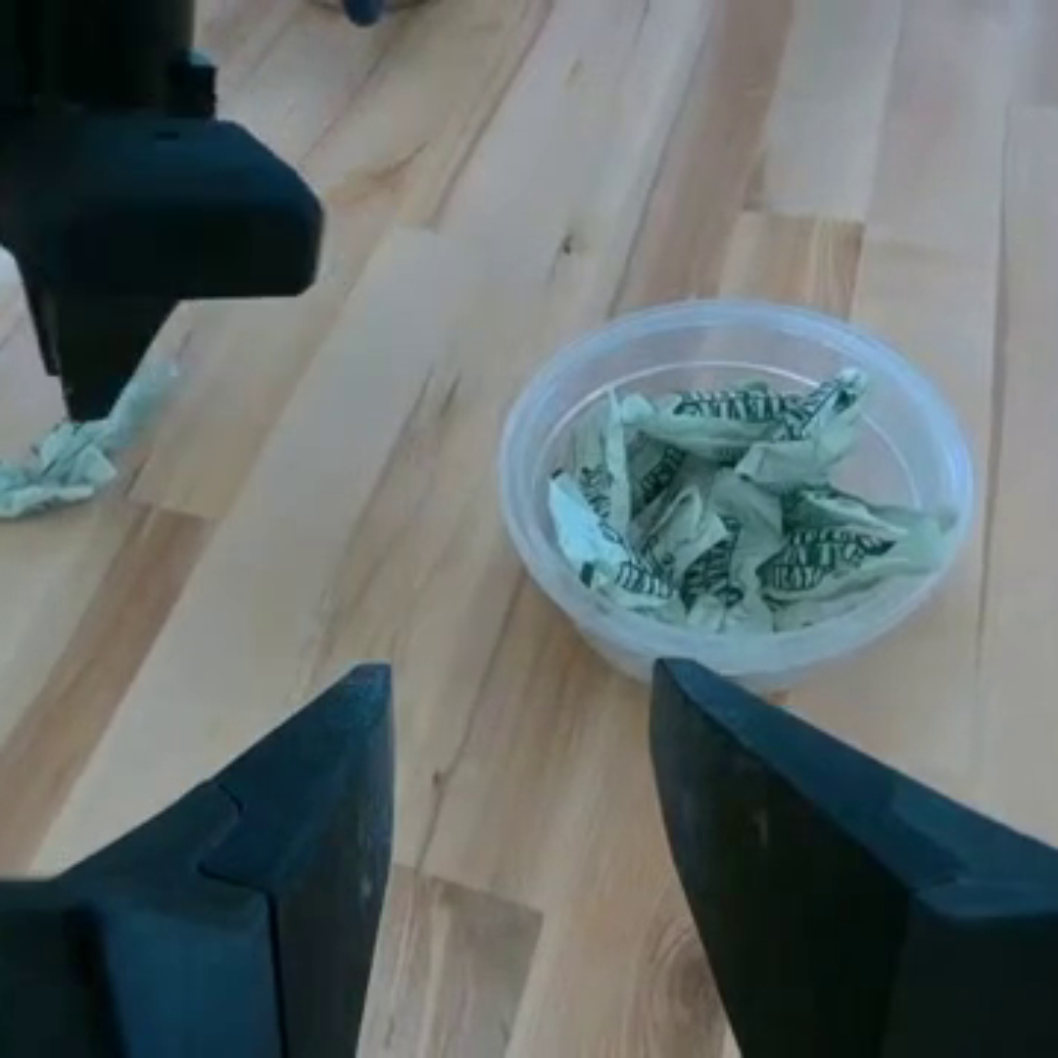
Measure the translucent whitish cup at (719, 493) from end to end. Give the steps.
Physical size ≈ 10.6 cm
Edge pixels: (541, 583), (933, 387)
Apparent size = √((933 - 541)² + (583 - 387)²) = 438 px
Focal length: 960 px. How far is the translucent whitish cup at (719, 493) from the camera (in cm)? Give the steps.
Distance from the camera = focal length × physical size / apparent size = 960 × 10.6 / 438 = 23.2 cm
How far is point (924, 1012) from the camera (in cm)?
5.8
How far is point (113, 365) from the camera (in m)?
0.273
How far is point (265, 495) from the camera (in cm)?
30.8
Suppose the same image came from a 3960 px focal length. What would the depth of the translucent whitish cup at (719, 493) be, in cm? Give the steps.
Distance from the camera = focal length × physical size / apparent size = 3960 × 10.6 / 438 = 95.8 cm
